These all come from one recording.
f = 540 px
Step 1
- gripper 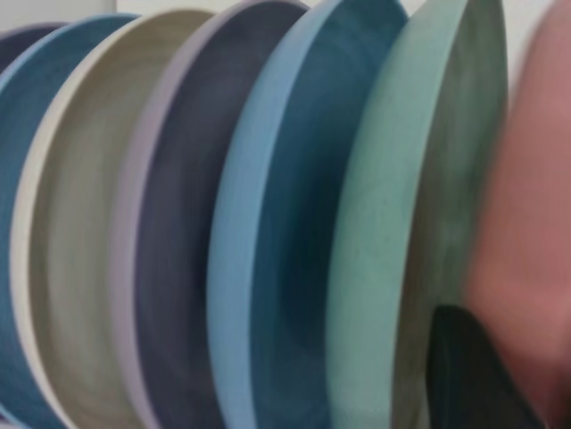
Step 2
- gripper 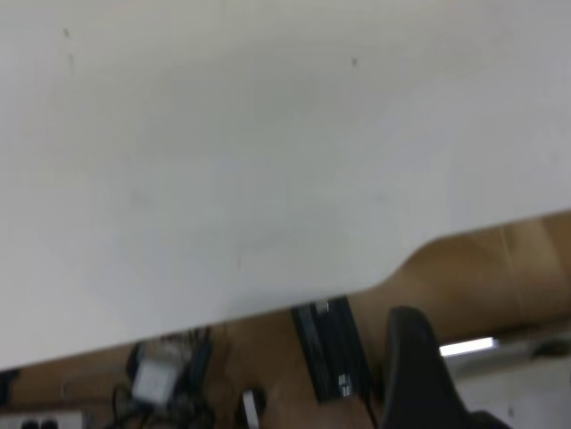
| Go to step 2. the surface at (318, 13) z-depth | 0.408 m. |
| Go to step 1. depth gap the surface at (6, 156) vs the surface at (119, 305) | 0.046 m. |
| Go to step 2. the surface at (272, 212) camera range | 0.399 m. |
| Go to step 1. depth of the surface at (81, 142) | 0.201 m. |
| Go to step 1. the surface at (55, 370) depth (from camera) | 0.192 m. |
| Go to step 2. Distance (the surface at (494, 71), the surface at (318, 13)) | 0.134 m. |
